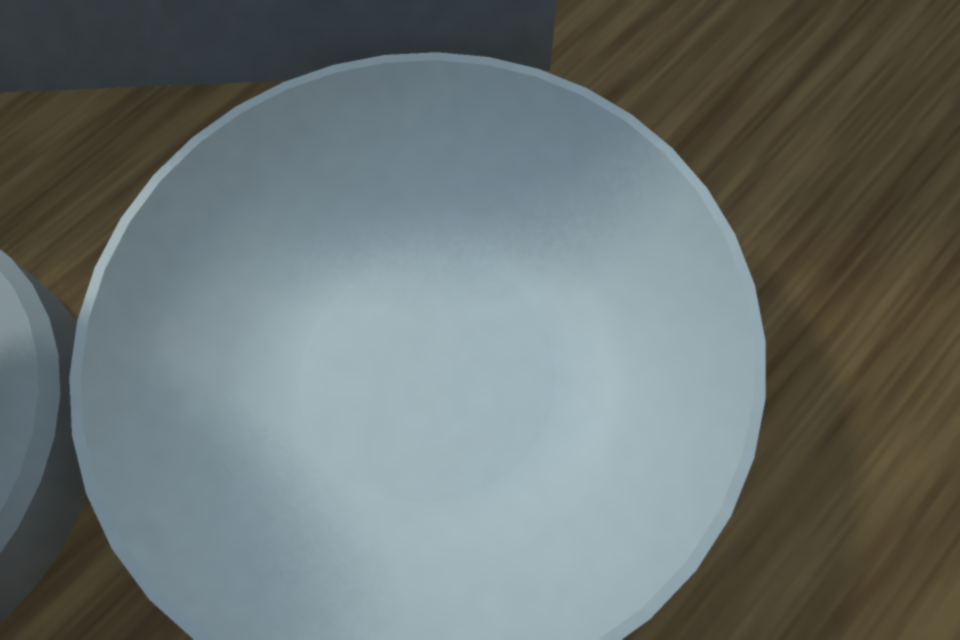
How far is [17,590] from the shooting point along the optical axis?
234mm

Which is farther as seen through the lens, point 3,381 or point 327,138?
point 327,138

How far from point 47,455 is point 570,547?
0.470 ft

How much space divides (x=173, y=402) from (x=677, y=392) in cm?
14.5

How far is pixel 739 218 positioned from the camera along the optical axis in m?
0.286

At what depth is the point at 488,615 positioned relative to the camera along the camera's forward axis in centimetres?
22.1

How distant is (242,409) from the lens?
0.256m

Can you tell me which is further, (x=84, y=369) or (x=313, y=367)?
(x=313, y=367)

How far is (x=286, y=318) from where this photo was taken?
270mm

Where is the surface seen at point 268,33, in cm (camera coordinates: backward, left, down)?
(-28.7, 7.2, -9.7)

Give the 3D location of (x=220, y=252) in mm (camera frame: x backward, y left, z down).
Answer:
(-263, 81, -21)

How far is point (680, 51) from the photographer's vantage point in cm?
31.3

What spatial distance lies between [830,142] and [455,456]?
172mm

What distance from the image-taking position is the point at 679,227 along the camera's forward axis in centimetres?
25.0

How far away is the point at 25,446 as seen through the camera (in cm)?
22.4

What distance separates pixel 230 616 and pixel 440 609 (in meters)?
0.054

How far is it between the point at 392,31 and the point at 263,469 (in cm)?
15.1

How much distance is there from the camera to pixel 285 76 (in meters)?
0.308

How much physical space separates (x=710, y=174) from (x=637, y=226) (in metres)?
0.050

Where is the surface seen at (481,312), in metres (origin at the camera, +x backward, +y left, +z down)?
(-0.270, 0.000, -0.002)
